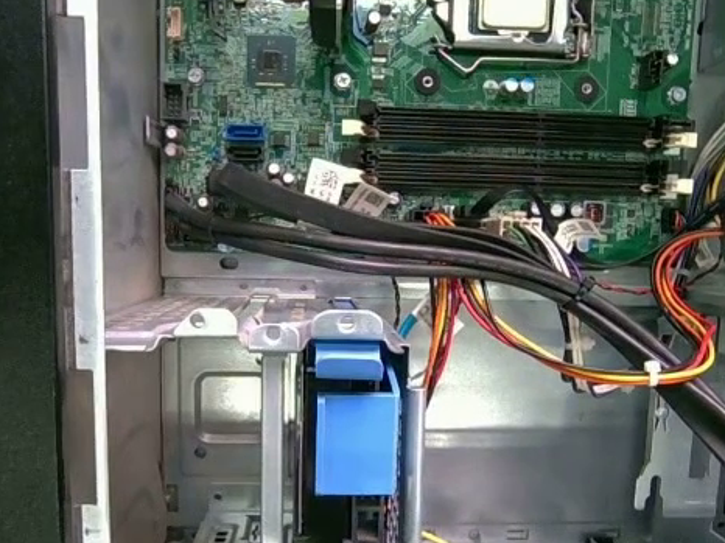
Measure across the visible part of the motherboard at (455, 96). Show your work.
Physical size: about 24.4 cm
Edge pixels: (164, 94), (690, 99)
Size in the image = sqrt((690 - 164)^2 + (99 - 94)^2) = 526 px
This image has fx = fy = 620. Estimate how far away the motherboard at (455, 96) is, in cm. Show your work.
Distance = focal length * physical size / size in the image = 620 * 24.4 / 526 = 28.8 cm
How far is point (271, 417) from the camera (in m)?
0.157
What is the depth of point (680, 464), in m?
0.265
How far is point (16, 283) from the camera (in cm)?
13.0
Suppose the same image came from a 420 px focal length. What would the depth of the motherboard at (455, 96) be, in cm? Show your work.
Distance = focal length * physical size / size in the image = 420 * 24.4 / 526 = 19.5 cm
